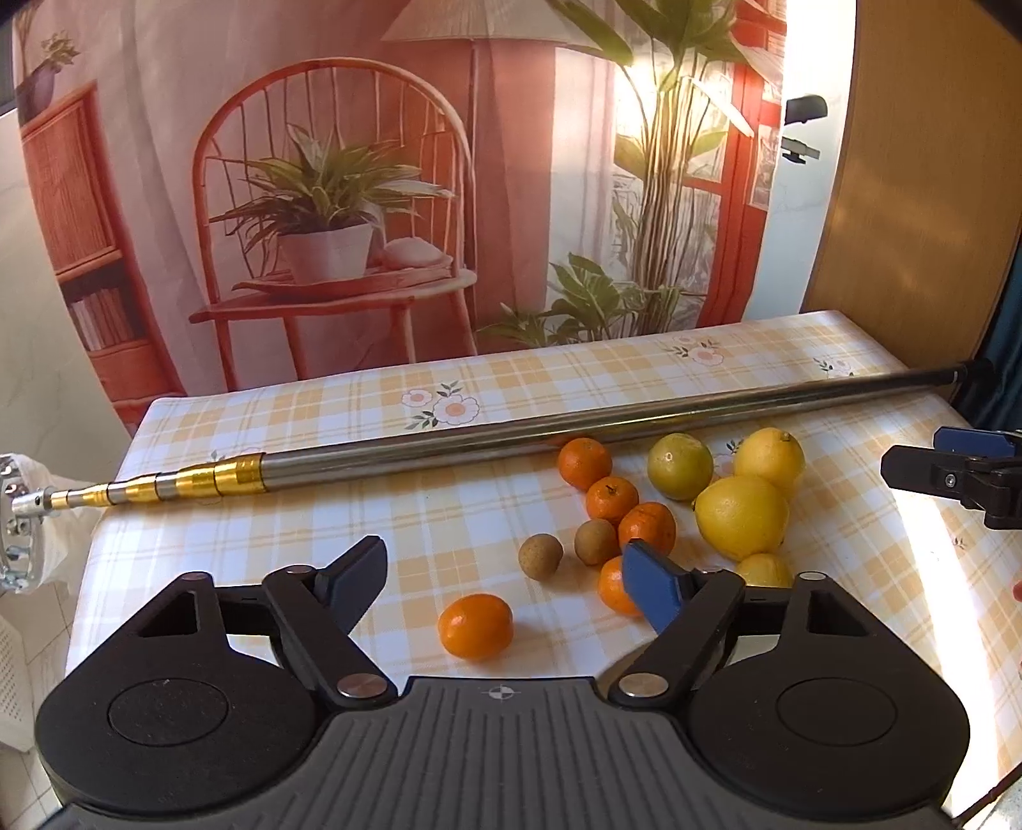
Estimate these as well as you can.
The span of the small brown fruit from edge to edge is 25 mm.
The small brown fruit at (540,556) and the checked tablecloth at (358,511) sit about 131 mm from each other.
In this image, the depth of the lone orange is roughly 225 mm.
